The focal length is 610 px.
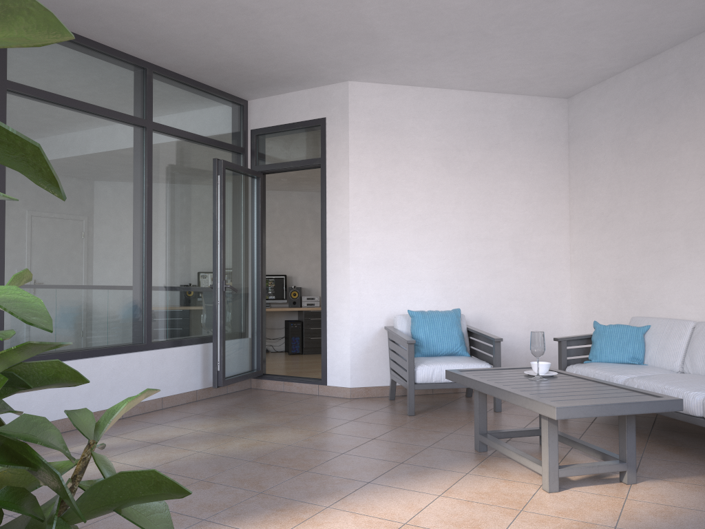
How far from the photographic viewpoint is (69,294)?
14.6 ft

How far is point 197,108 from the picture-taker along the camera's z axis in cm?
562

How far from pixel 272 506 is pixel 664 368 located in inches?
124

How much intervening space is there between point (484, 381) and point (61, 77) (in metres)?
3.64

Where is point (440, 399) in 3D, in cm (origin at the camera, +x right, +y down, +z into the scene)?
(79, 121, 549)

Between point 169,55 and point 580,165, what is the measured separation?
155 inches

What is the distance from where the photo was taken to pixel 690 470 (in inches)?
134

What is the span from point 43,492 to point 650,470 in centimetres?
324

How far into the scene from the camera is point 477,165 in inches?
233

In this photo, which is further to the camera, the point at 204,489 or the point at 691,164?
the point at 691,164

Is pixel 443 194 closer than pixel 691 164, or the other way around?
pixel 691 164

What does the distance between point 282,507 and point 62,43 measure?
3.64 metres

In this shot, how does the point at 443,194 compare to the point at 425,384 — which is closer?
the point at 425,384

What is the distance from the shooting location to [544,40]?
4681mm

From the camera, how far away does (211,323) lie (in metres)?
5.71

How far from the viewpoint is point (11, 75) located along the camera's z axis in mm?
4108

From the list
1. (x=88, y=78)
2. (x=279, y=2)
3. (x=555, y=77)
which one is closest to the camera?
(x=279, y=2)

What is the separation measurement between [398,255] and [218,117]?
217 centimetres

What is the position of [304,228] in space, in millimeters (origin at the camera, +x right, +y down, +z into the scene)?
(-813, -615, 10380)

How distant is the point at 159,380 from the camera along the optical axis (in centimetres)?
508

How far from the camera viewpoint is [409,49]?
15.9ft

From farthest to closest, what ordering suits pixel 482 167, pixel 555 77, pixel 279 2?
pixel 482 167 > pixel 555 77 > pixel 279 2

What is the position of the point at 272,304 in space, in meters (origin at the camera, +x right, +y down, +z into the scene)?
(-1.34, 0.67, 10.20)
